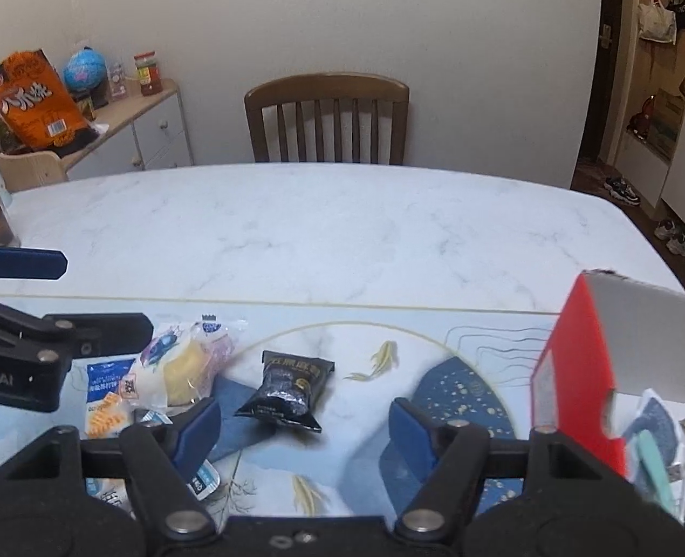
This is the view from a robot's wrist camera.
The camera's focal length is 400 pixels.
Depth reading at the spot at <381, 423>? Reply in plain English.
Answer:
From where the picture was taken, the spot at <381, 423> is about 0.269 meters away.
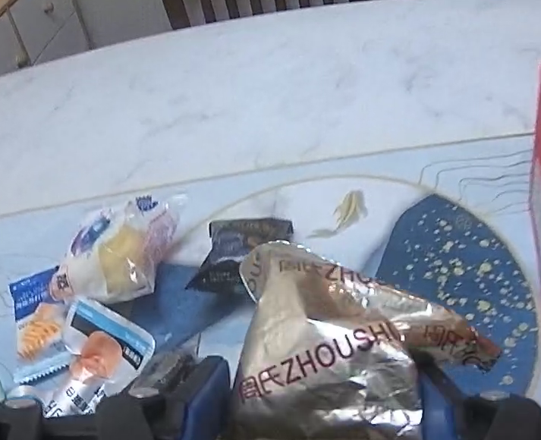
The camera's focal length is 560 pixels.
Depth reading at the spot at <45, 17>? Reply in plain English.
Answer:
From where the picture was taken, the spot at <45, 17> is about 1.105 meters away.
